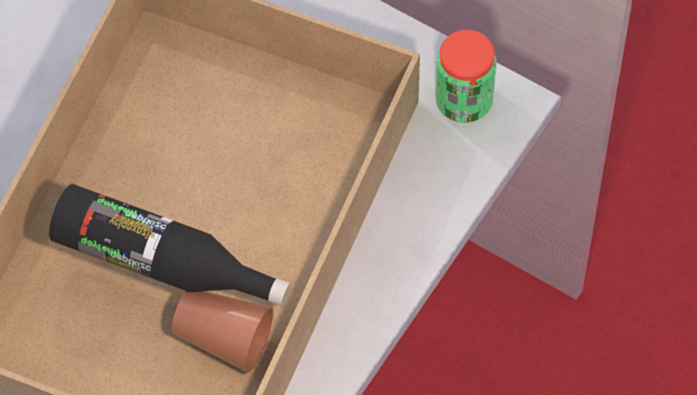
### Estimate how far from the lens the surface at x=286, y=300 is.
10.0 feet

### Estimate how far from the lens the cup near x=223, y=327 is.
9.7 feet

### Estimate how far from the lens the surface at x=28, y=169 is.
9.9 feet

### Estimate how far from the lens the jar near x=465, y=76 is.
10.1 feet

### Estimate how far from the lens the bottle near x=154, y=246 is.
9.7 feet

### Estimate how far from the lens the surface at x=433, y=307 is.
13.2 feet

